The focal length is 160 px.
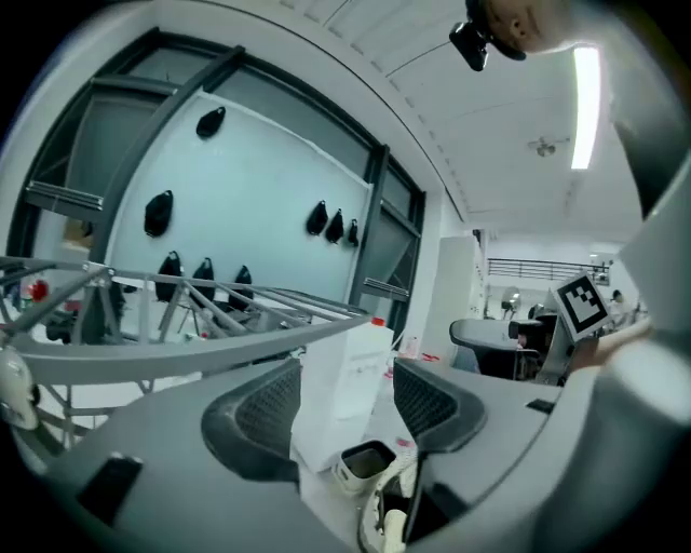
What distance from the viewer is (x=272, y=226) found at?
94.4cm

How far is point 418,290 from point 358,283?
3.003ft

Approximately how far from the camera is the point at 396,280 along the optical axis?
80.00 inches

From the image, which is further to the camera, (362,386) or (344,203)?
(344,203)

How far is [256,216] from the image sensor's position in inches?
34.33

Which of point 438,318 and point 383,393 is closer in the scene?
point 383,393

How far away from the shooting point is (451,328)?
175 mm

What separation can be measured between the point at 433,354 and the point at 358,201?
1.705 metres

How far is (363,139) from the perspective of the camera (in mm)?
1381

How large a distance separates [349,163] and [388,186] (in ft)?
1.966

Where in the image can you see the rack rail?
[163,347]

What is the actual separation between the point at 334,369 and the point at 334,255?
2.856 ft

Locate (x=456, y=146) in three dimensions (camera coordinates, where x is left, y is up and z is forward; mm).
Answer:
(-1272, 1555, 1390)

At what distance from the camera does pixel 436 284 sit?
5.565ft

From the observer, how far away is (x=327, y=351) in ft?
2.038

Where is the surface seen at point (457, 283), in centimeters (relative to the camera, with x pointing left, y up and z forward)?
(-114.2, -5.5, 151.9)

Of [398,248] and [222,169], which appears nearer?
[222,169]

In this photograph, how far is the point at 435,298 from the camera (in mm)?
1666
